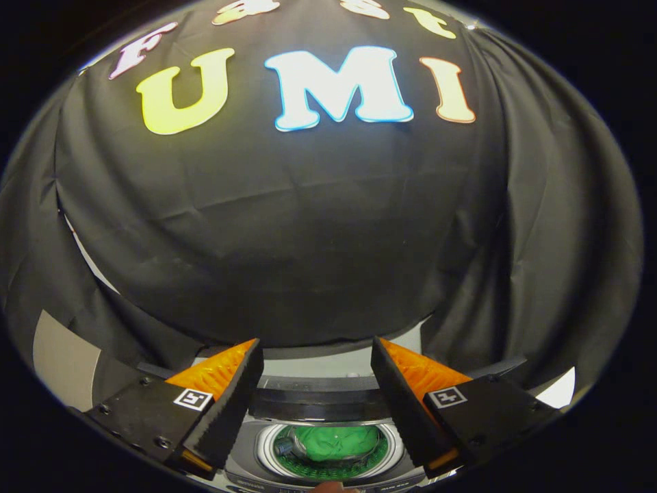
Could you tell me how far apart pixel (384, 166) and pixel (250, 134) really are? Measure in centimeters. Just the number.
36.7
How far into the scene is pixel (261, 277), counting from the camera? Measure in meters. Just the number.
0.719
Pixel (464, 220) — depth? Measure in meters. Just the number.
0.707
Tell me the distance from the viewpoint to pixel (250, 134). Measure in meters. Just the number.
0.489
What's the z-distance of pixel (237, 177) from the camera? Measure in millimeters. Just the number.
545
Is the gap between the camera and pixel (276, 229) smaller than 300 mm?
no
